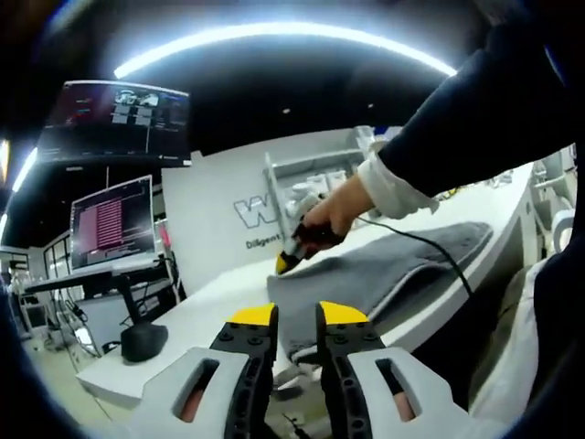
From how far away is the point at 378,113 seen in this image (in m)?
3.336

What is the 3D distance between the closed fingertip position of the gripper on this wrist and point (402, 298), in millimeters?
112

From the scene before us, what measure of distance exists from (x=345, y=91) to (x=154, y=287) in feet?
12.863

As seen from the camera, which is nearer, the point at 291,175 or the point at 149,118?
the point at 149,118

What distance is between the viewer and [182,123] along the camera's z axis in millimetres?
561

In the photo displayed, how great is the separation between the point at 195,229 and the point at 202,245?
288 mm

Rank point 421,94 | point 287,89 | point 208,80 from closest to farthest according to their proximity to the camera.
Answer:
point 208,80 < point 287,89 < point 421,94

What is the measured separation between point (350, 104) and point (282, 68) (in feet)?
4.981

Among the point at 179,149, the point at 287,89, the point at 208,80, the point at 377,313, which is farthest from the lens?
the point at 287,89

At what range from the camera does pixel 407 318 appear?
0.405 ft

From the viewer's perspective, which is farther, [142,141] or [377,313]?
[142,141]

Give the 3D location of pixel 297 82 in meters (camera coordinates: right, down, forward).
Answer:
(0.018, -1.921, 2.245)

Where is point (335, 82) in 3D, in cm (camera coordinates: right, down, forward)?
(59.0, -207.6, 237.9)

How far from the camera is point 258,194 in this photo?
3014mm

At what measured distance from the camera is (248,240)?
287.9 centimetres

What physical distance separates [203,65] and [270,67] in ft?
2.760

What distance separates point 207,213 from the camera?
283.3cm

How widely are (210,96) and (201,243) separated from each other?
85.41 inches

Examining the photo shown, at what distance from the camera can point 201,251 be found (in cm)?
272.8

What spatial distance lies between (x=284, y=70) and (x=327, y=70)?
631 millimetres

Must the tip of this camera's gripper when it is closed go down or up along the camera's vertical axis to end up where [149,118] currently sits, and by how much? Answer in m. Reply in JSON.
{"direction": "up", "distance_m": 0.389}

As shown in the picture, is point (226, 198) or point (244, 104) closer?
point (244, 104)

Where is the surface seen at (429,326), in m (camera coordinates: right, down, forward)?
(0.106, 0.085, 0.109)

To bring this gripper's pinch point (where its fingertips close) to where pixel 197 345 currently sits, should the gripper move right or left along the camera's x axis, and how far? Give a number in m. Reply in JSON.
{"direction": "left", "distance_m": 0.114}

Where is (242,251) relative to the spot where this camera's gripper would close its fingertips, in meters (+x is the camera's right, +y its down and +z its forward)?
(-0.811, 0.434, 2.716)

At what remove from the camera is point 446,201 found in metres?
0.914

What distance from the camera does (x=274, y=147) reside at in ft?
10.502
